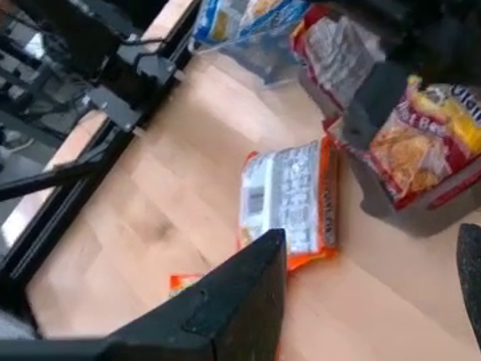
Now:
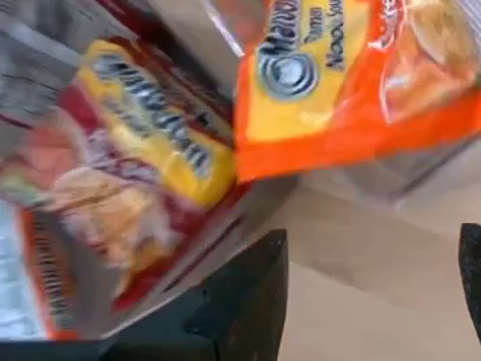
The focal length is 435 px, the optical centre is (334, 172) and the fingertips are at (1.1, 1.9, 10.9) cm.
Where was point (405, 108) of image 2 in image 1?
out of view
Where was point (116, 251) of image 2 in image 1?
[398, 177]
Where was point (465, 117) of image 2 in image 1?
out of view
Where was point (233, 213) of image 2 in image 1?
out of view
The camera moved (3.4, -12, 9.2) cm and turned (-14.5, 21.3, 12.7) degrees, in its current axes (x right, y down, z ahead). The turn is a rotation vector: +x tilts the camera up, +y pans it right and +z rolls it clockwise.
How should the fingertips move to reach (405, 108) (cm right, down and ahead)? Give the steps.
In image 1: out of view, so can't triangulate
Estimated depth ≈ 16.0 cm
Right of the camera = (x − centre x) × depth / focal length = (405 − 334) × 16.0 / 435 = 2.6 cm
Down from the camera = (y − centre y) × depth / focal length = (108 − 172) × 16.0 / 435 = -2.4 cm
From the fingertips = (right, down, depth) − fingertips = (2.6, -2.4, 16.0) − (1.1, 1.9, 10.9) = (1.5, -4.3, 5.1) cm
If I closed now, would that point be between the fingertips? no
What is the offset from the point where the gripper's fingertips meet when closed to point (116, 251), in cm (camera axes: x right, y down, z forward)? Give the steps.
In image 1: (398, 177)
Lens distortion: small
Without the rotation = (398, 177) rotated by (14.5, -21.3, -12.7) degrees = (221, 67)
Shift in y = 67 − 251 = -184 px
Pixels from centre = 67 − 172 = -105 px
Depth = (focal length × move down − pixels from centre × move ahead) / shift = (435 × (-12) − (-105) × 9.2) / (-184) = (-5220 − (-966)) / (-184) = -4254 / (-184) = 23.1 cm
Right of the camera = (x − centre x) × depth / focal length = (116 − 334) × 23.1 / 435 = -11.6 cm
Down from the camera = (y − centre y) × depth / focal length = (251 − 172) × 23.1 / 435 = 4.2 cm
From the fingertips = (right, down, depth) − fingertips = (-11.6, 4.2, 23.1) − (1.1, 1.9, 10.9) = (-12.7, 2.3, 12.2) cm
If I closed now, would that point be between the fingertips? no
